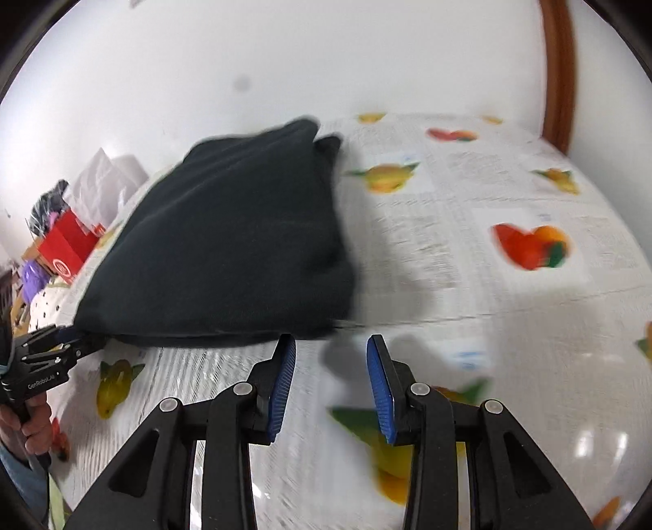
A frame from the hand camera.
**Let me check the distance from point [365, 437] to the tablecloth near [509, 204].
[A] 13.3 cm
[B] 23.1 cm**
B

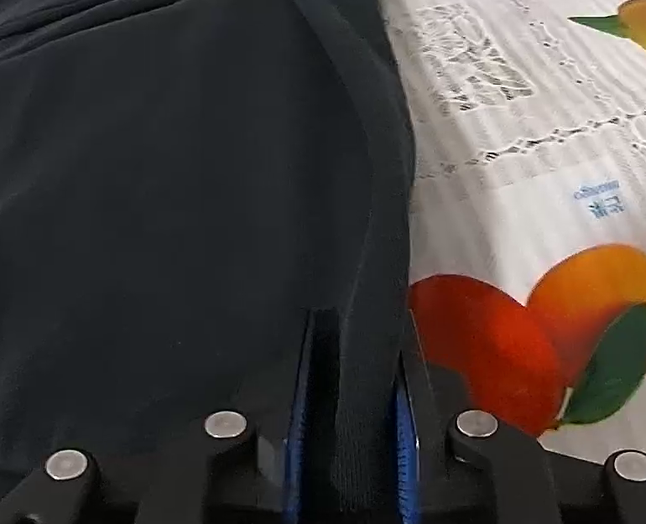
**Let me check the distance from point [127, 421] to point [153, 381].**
1.3 cm

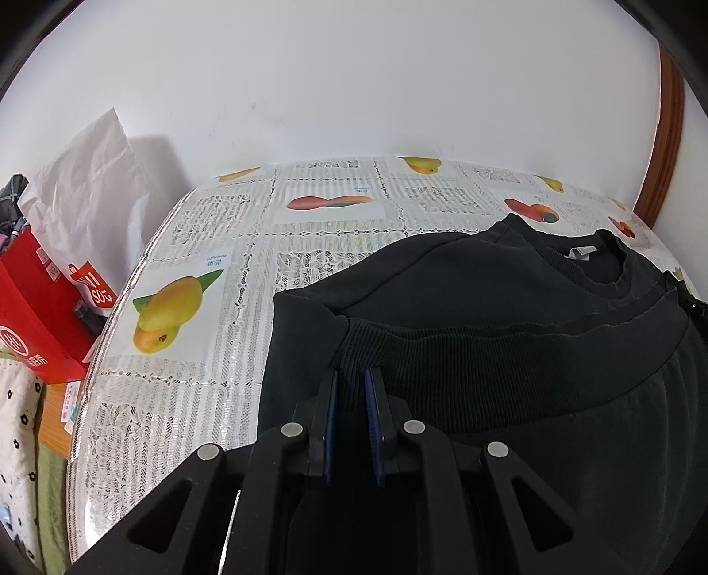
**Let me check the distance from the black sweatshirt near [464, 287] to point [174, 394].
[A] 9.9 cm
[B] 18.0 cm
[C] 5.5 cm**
B

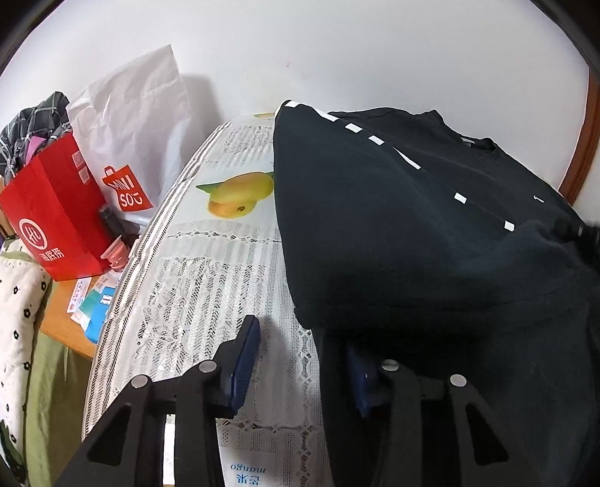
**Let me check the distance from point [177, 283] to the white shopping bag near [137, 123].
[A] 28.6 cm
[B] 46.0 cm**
A

